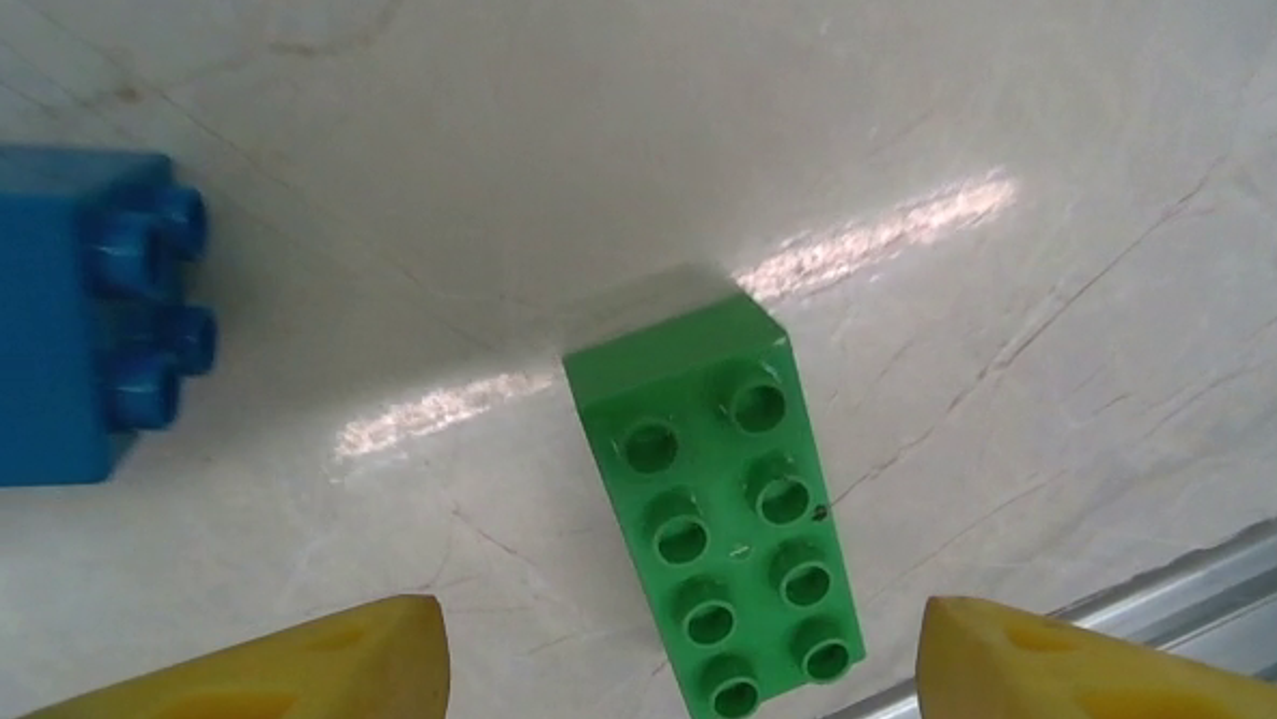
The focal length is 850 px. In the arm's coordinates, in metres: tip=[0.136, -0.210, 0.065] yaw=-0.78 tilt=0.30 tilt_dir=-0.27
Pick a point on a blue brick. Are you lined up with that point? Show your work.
Blue brick: pixel (87, 319)
Where the gripper would land: (625, 504)
Offset right in the picture ≈ -0.058 m
Offset up in the picture ≈ 0.036 m
Picture right, in the arm's axes = (cos(yaw), sin(yaw)) = (cos(-0.78), sin(-0.78)) = (0.711, -0.703)
Picture up, in the arm's axes = (-sin(yaw), cos(yaw)) = (0.703, 0.711)
Move = offset right * picture right + offset up * picture up = -0.058 * (0.711, -0.703) + 0.036 * (0.703, 0.711) = (-0.016, 0.066) m
New position = tip + move = (0.136, -0.210) + (-0.016, 0.066) = (0.120, -0.144) m
Length of the move = sqrt((-0.016)^2 + 0.066^2) = 0.068 m
Lined up (within 0.02 m)? 0.068 >= 0.02, so no
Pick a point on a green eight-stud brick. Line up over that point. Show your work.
Green eight-stud brick: pixel (718, 524)
Where the gripper would land: (625, 504)
Offset right in the picture ≈ 0.015 m
Offset up in the picture ≈ -0.006 m
Picture right, in the arm's axes = (cos(yaw), sin(yaw)) = (cos(-0.78), sin(-0.78)) = (0.711, -0.703)
Picture up, in the arm's axes = (-sin(yaw), cos(yaw)) = (0.703, 0.711)
Move = offset right * picture right + offset up * picture up = 0.015 * (0.711, -0.703) + (-0.006) * (0.703, 0.711) = (0.006, -0.015) m
New position = tip + move = (0.136, -0.210) + (0.006, -0.015) = (0.142, -0.225) m
Length of the move = sqrt(0.006^2 + (-0.015)^2) = 0.016 m
Lined up already (within 0.02 m)? 0.016 < 0.02, so yes
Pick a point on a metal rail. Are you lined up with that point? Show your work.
Metal rail: pixel (1207, 610)
Where the gripper would land: (625, 504)
Offset right in the picture ≈ 0.134 m
Offset up in the picture ≈ -0.059 m
Picture right, in the arm's axes = (cos(yaw), sin(yaw)) = (cos(-0.78), sin(-0.78)) = (0.711, -0.703)
Picture up, in the arm's axes = (-sin(yaw), cos(yaw)) = (0.703, 0.711)
Move = offset right * picture right + offset up * picture up = 0.134 * (0.711, -0.703) + (-0.059) * (0.703, 0.711) = (0.054, -0.136) m
New position = tip + move = (0.136, -0.210) + (0.054, -0.136) = (0.190, -0.346) m
Length of the move = sqrt(0.054^2 + (-0.136)^2) = 0.146 m
Lined up (within 0.02 m)? 0.146 >= 0.02, so no
